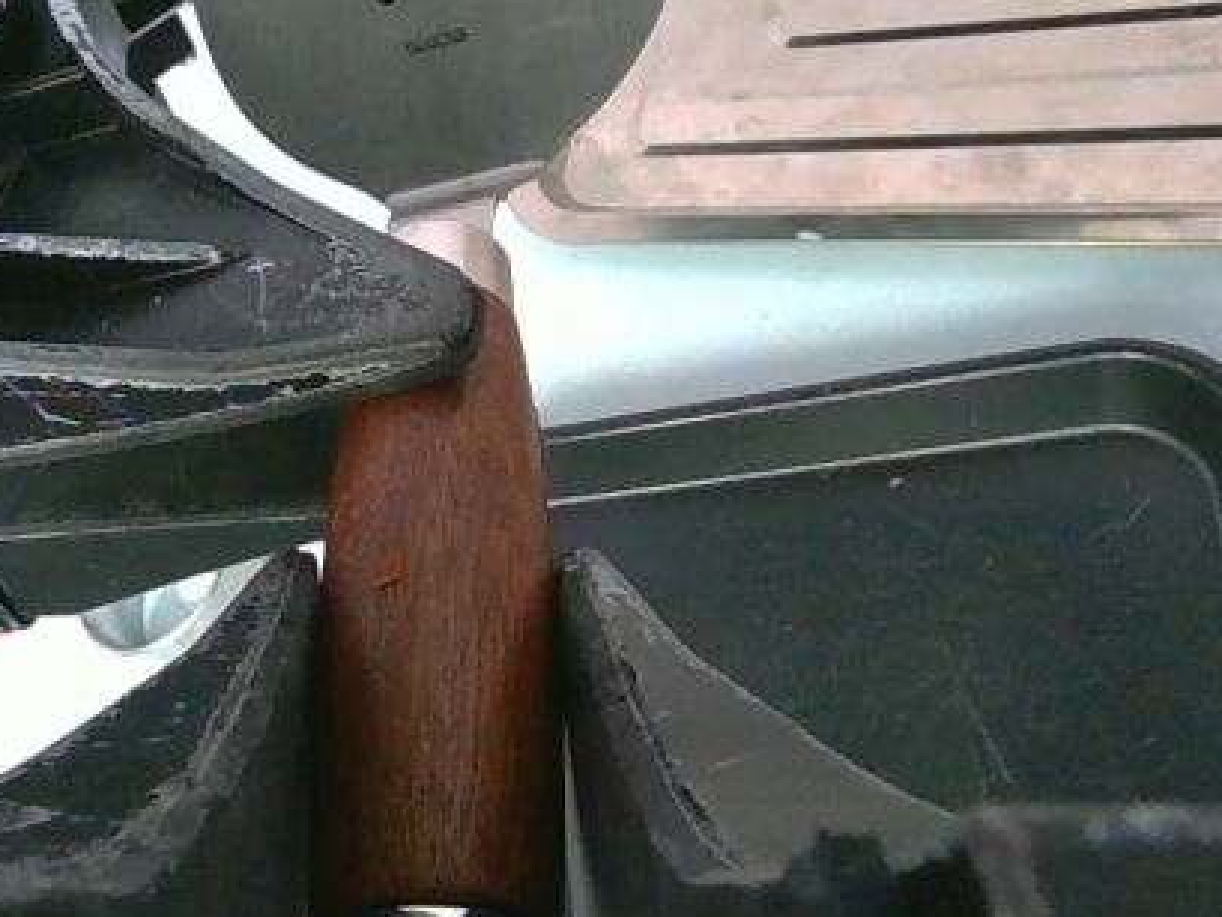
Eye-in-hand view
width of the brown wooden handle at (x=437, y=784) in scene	2.2cm
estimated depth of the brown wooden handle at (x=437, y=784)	11.3cm
